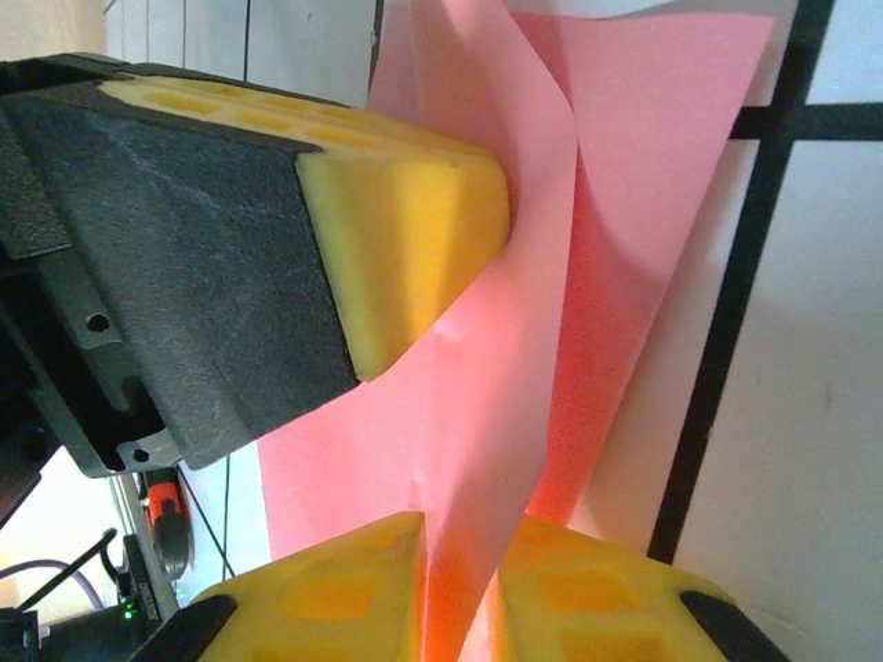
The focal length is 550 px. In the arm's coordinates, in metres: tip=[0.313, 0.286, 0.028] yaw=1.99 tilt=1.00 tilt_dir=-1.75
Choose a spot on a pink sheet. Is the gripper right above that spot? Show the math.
Pink sheet: pixel (443, 437)
Spot straight below the gripper: (462, 535)
Error right in the picture ≈ -0.016 m
Error up in the picture ≈ 0.014 m
Picture right, in the arm's axes = (cos(yaw), sin(yaw)) = (cos(1.99), sin(1.99)) = (-0.407, 0.913)
Picture up, in the arm's axes = (-sin(yaw), cos(yaw)) = (-0.913, -0.407)
Move = error right × picture right + error up × picture up = -0.016 × (-0.407, 0.913) + 0.014 × (-0.913, -0.407) = (-0.006, -0.020) m
Goal = tip + move = (0.313, 0.286) + (-0.006, -0.020) = (0.307, 0.266) m
Distance to move = √((-0.006)² + (-0.020)²) = 0.021 m
Lined up (within 0.02 m)? 0.021 ≥ 0.02, so no
